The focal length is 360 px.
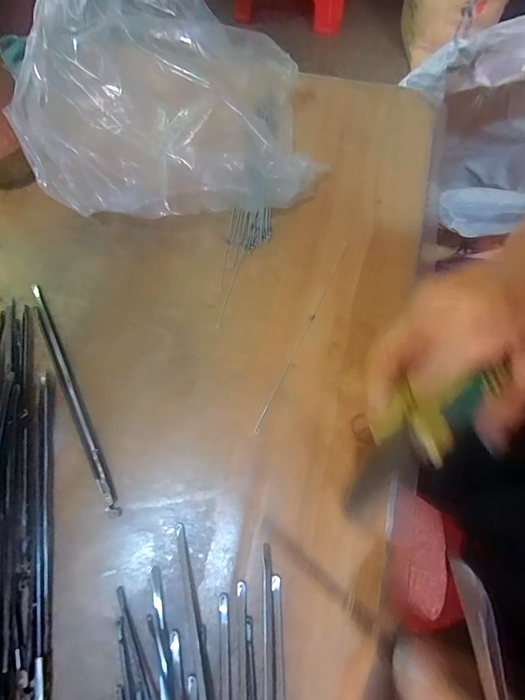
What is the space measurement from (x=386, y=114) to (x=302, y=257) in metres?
0.178

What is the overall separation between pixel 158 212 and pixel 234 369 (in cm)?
13.1

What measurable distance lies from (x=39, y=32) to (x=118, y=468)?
293 mm

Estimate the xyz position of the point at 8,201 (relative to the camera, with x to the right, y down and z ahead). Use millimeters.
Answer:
(-231, -135, 313)

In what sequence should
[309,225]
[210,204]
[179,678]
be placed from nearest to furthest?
1. [179,678]
2. [210,204]
3. [309,225]

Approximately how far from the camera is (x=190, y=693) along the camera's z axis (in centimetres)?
21.4

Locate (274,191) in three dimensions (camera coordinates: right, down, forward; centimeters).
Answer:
(0.9, -12.9, 28.5)

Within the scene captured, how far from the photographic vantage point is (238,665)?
0.717 feet

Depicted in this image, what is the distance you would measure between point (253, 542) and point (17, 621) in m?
0.146

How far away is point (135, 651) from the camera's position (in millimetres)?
221

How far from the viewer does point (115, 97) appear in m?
0.245

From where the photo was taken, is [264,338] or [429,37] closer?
[264,338]

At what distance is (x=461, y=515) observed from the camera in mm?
322

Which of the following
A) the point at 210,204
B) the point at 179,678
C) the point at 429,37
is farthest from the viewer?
the point at 429,37

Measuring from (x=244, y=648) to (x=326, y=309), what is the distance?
222mm

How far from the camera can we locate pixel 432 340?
0.186 meters

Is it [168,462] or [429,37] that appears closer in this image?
[168,462]

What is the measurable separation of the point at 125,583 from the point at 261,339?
0.589ft

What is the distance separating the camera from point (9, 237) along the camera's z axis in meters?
0.303

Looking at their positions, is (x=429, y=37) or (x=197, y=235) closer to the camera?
(x=197, y=235)

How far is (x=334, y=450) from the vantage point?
0.254 m

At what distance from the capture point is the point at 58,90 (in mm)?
239

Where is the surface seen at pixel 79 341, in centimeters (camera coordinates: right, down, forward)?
(-14.2, -0.8, 27.5)
